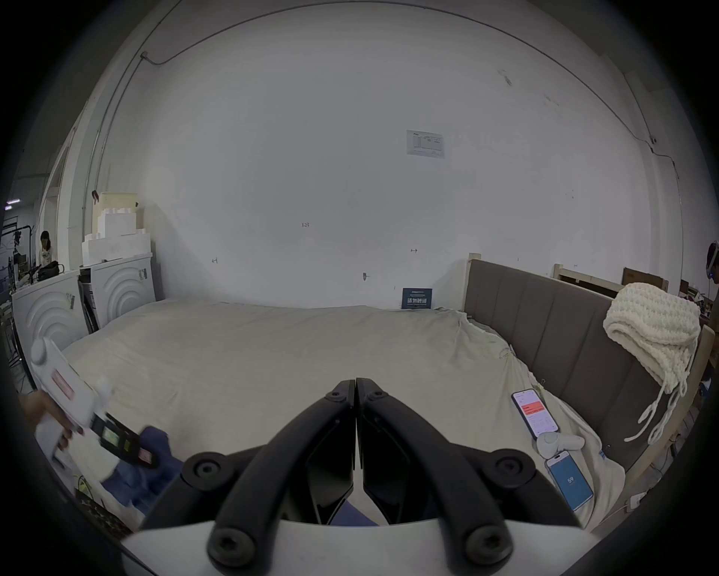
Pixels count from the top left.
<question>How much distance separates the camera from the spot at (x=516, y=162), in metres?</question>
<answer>It's roughly 0.987m from the lens.</answer>
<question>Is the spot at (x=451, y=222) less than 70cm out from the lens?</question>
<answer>no</answer>
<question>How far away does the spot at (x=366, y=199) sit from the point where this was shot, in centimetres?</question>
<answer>About 109.5cm.</answer>
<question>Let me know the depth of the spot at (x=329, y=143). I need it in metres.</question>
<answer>1.017m from the camera.</answer>
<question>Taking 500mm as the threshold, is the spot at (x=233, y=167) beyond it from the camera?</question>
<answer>yes</answer>
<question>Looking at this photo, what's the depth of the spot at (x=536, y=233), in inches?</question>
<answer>Its depth is about 43.1in.</answer>
